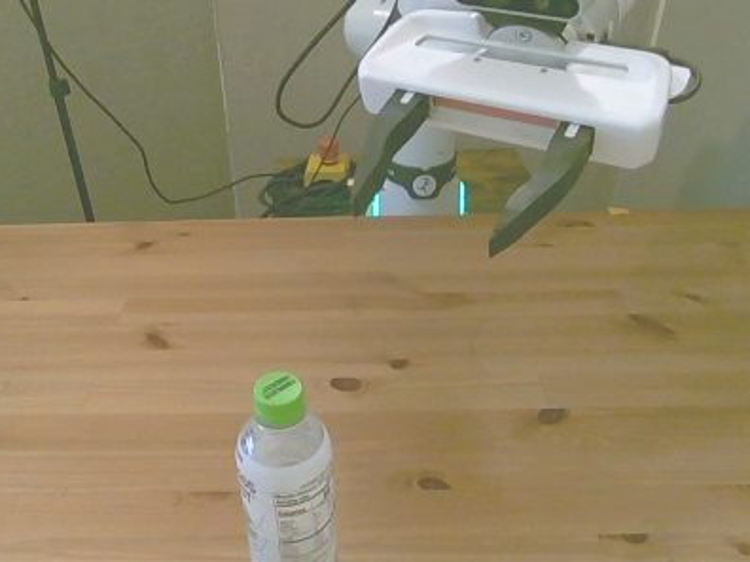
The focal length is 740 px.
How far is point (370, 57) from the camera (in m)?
0.514
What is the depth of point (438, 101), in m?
0.497
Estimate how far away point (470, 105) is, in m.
0.485
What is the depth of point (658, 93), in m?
0.432
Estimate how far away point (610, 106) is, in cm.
43.3
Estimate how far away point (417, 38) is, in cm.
52.0
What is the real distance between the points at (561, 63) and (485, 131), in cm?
6.3
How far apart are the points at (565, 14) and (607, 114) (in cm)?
8.8
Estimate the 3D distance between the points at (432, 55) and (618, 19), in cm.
13.0
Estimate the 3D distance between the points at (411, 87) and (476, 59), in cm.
4.7
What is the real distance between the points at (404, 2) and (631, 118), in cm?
25.7
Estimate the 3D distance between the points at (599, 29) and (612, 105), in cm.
8.0
